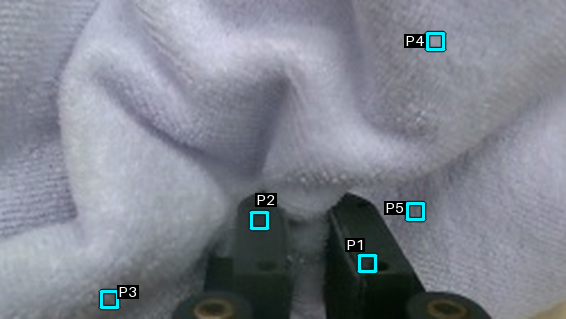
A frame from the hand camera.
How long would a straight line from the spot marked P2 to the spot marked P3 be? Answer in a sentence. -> A straight line from the spot marked P2 to the spot marked P3 would be 30 millimeters long.
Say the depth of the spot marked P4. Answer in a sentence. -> Along the camera's viewing axis, the spot marked P4 is 87 millimeters out.
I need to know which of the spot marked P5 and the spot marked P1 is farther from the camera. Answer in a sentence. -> Seen from the camera, of the spot marked P5 and the spot marked P1 the further one is the spot marked P5.
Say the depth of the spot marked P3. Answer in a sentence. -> From where the picture was taken, the spot marked P3 is about 83 millimeters away.
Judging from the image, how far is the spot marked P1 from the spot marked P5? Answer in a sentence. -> The straight-line distance between the spot marked P1 and the spot marked P5 is 39 millimeters.
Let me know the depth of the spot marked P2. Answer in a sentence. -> Along the camera's viewing axis, the spot marked P2 is 92 millimeters out.
